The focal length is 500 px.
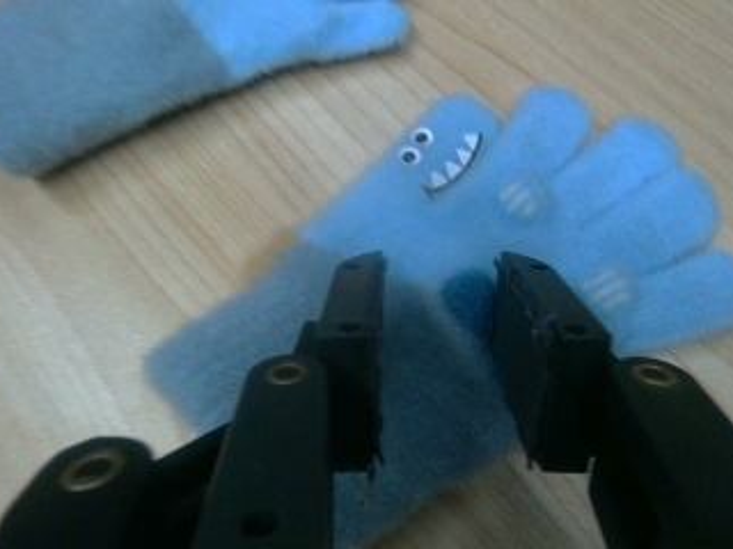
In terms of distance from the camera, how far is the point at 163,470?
6.3cm

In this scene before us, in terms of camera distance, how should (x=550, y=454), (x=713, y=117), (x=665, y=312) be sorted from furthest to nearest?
1. (x=713, y=117)
2. (x=665, y=312)
3. (x=550, y=454)

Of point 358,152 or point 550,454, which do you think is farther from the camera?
point 358,152

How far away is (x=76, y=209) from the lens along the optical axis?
5.26 inches

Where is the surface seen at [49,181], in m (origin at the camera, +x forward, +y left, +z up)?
(0.137, 0.085, 0.025)

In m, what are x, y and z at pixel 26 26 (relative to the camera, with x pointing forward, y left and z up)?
(0.135, 0.089, 0.065)

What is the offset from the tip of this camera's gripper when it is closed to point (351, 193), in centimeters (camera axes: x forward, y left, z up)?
(1.9, 1.8, 2.8)

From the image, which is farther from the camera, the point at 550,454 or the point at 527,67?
the point at 527,67

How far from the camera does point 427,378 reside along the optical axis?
0.094m

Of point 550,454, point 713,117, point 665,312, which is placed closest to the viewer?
point 550,454

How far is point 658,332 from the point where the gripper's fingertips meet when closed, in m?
0.055

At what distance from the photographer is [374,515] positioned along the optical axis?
9.0cm

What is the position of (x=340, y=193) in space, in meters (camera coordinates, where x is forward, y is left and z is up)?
(0.132, 0.007, 0.021)

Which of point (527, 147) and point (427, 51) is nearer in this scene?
point (527, 147)

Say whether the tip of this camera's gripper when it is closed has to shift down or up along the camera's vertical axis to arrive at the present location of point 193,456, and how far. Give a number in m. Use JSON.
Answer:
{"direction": "down", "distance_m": 0.017}

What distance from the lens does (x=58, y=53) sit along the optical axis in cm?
13.0

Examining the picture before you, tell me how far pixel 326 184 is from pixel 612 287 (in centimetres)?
7.5

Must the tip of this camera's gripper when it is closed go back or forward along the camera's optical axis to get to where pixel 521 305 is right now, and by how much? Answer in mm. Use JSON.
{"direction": "back", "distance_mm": 29}

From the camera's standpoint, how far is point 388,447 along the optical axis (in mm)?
92

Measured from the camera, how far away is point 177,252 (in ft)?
0.419

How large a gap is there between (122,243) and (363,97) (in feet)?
0.249

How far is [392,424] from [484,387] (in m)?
0.019

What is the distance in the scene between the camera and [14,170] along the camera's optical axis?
124 millimetres

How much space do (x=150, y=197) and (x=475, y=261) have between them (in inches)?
3.42

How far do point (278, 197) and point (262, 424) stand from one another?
8.1 cm

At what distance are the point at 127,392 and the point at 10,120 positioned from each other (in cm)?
7.1

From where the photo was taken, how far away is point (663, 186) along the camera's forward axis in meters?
0.127
